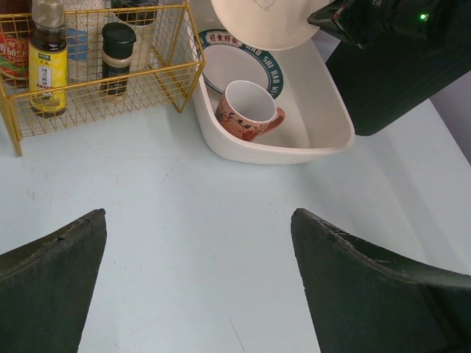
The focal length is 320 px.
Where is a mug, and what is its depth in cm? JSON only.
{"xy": [246, 95], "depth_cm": 47.9}
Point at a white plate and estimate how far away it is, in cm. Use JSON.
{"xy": [267, 22], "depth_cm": 51.6}
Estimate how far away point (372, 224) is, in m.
0.556
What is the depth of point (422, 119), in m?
0.788
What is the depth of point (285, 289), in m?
0.442
